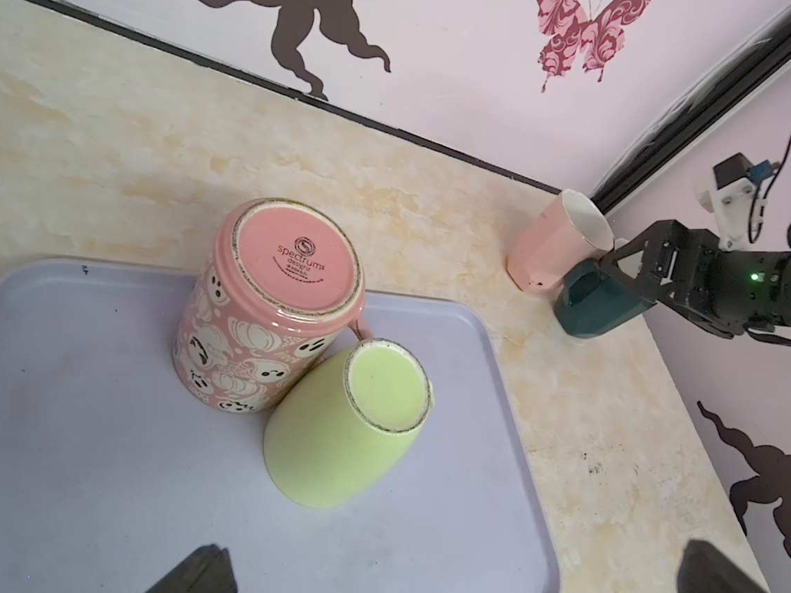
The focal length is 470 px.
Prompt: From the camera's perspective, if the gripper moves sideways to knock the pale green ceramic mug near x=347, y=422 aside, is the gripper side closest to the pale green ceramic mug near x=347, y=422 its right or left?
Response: Left

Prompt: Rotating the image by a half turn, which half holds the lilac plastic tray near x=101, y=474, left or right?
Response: Right

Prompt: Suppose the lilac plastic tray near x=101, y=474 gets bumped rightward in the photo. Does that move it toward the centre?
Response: Yes

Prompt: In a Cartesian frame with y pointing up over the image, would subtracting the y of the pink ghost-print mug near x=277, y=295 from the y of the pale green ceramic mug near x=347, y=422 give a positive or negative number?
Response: Negative

